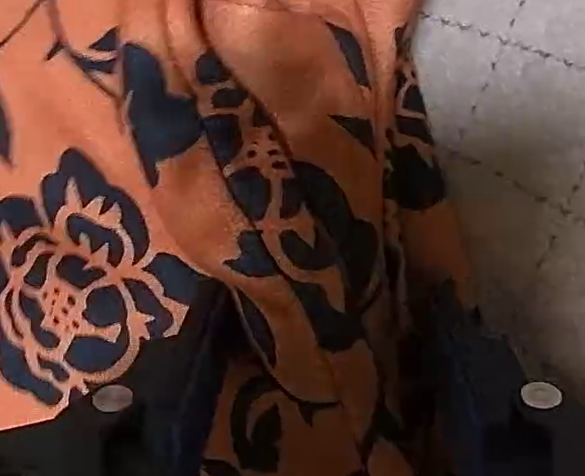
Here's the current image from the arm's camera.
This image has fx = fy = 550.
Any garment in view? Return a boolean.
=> true
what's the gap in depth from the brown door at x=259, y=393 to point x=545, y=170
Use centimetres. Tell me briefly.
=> I don't see any brown door in this image.
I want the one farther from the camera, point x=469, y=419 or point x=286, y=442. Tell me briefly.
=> Point x=286, y=442 is further away.
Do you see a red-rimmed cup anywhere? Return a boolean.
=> false
